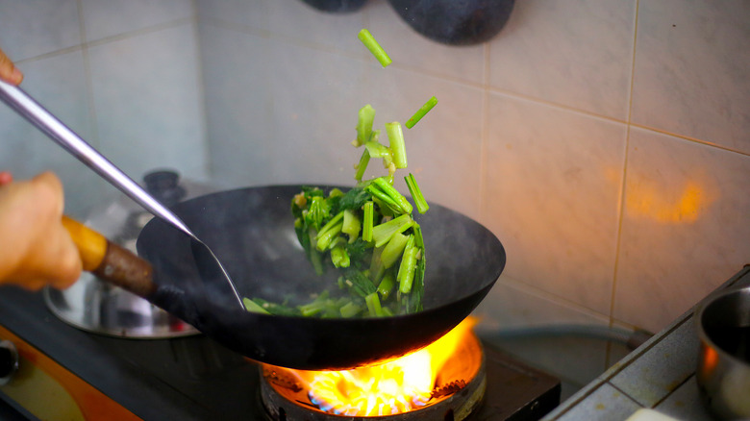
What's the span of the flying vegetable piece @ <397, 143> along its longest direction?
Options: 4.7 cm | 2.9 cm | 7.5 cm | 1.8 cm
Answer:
4.7 cm
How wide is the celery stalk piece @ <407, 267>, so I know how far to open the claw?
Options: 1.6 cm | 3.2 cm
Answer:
1.6 cm
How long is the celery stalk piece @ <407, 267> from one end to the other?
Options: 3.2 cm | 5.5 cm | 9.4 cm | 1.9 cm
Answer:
5.5 cm
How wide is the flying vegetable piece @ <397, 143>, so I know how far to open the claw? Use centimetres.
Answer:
1.4 cm.
